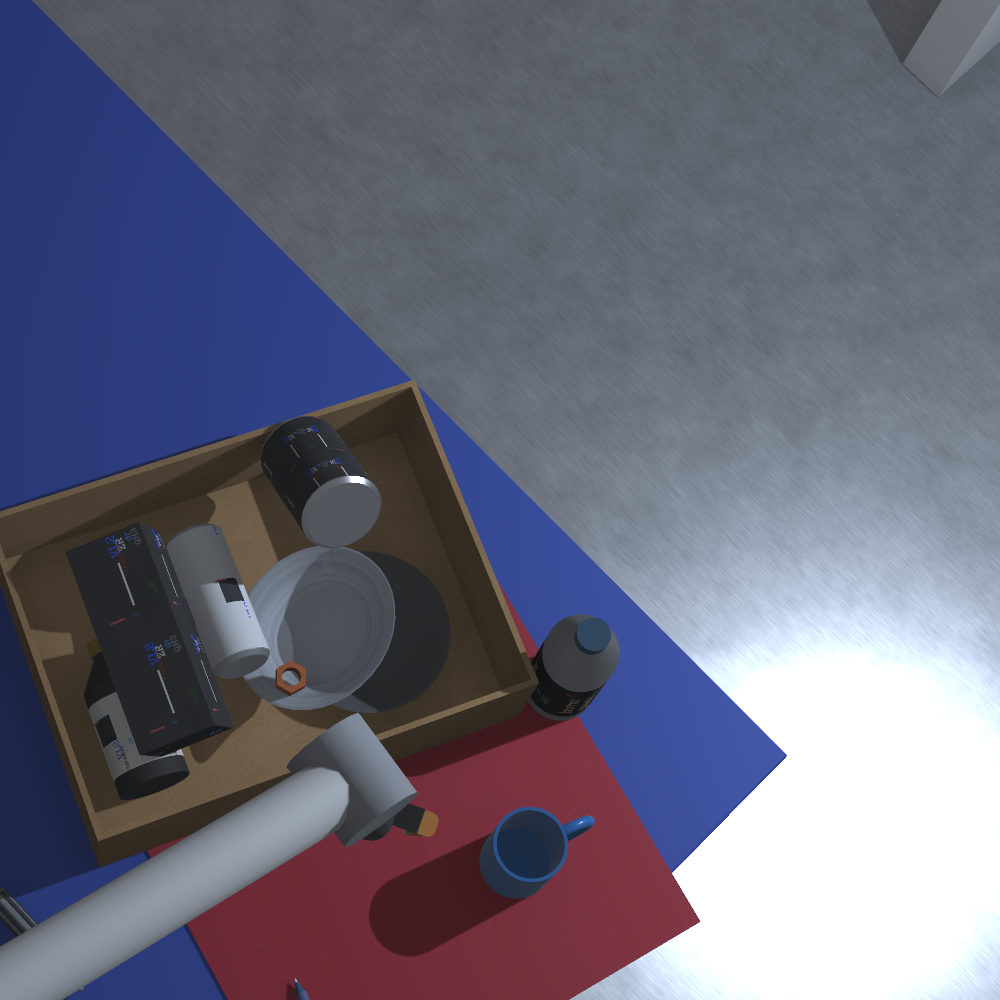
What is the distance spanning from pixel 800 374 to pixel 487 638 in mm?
1109

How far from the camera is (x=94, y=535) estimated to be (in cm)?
217.5

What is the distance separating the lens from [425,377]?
3.078 metres

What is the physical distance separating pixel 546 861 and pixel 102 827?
1.298 ft

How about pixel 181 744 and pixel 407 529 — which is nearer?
pixel 181 744

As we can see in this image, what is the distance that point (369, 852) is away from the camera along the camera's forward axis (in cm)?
212.0

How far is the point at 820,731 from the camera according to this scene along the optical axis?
3000 millimetres

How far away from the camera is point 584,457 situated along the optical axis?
10.088 ft

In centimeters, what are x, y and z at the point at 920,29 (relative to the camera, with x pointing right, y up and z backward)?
(59.5, 66.6, -336.7)

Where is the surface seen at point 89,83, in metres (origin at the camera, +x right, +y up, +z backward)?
(-0.402, 0.408, -2.330)

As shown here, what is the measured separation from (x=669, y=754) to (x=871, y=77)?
1.450m

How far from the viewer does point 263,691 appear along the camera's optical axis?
6.903 feet

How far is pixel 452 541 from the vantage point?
2181 millimetres

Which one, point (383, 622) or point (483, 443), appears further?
point (483, 443)

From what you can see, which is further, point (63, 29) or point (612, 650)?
point (63, 29)

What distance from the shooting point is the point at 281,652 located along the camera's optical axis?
2.133 metres

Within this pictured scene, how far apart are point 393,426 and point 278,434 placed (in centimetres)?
16.5
